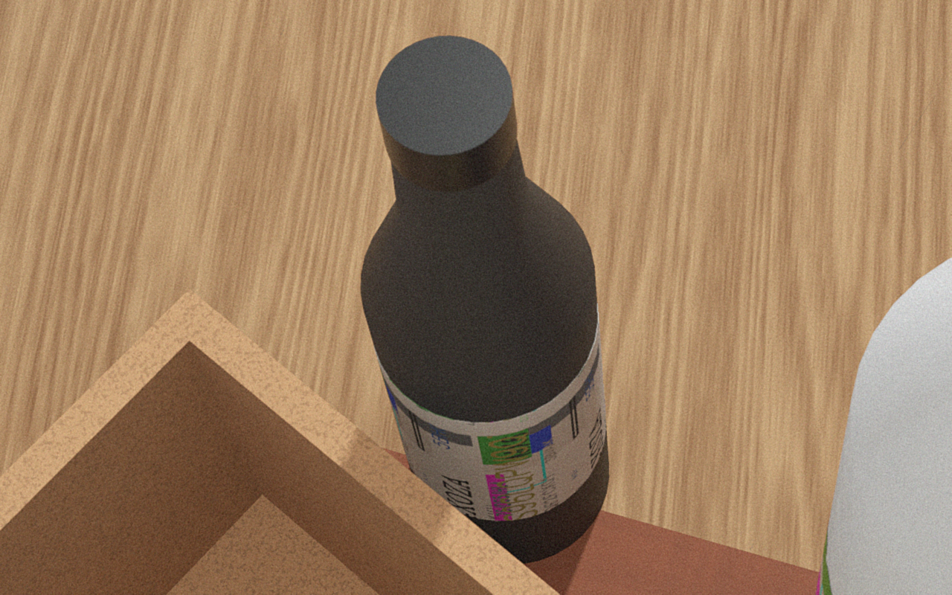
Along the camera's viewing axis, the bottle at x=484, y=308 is 545 millimetres out.
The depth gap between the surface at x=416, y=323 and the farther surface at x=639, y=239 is 179 millimetres.
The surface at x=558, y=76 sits 761 millimetres from the camera.
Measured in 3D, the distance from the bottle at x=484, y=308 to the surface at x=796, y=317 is 199 millimetres.
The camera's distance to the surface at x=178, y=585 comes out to 692 millimetres.
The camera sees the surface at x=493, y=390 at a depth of 567 millimetres.
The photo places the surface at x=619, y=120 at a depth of 752 millimetres.
